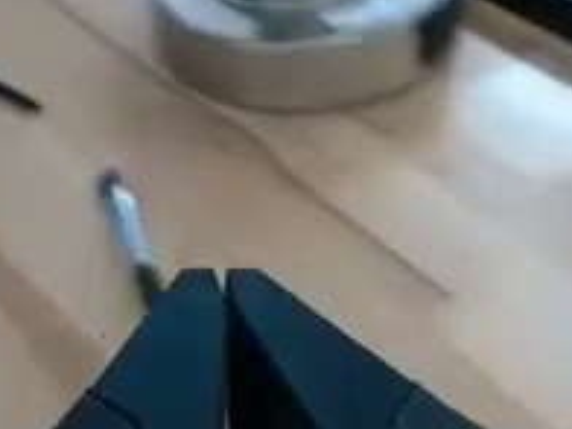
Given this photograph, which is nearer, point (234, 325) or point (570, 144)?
point (234, 325)

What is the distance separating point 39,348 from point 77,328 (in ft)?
0.044

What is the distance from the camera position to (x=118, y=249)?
31.8 centimetres

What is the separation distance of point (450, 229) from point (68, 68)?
0.175 metres

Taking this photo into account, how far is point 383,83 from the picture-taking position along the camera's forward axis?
0.363 metres

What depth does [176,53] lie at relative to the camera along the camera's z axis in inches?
14.79

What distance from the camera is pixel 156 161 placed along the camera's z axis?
13.74 inches

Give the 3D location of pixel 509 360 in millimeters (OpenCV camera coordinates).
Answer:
(61, 41, 283)

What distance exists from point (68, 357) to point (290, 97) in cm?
13.2

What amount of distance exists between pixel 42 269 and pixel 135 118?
0.082 metres

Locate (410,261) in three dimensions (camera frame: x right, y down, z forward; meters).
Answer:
(0.038, 0.014, 0.311)

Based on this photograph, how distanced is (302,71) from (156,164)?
0.063 meters

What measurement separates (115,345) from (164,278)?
3.0cm

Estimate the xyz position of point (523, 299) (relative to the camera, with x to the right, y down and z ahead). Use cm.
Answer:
(6.9, 2.5, 29.9)

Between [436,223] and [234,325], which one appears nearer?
[234,325]

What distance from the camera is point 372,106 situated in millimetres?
365

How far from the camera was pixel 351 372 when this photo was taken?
0.081 meters

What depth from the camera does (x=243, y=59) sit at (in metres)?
0.351

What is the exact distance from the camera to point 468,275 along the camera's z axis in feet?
1.003

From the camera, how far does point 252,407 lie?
90 millimetres
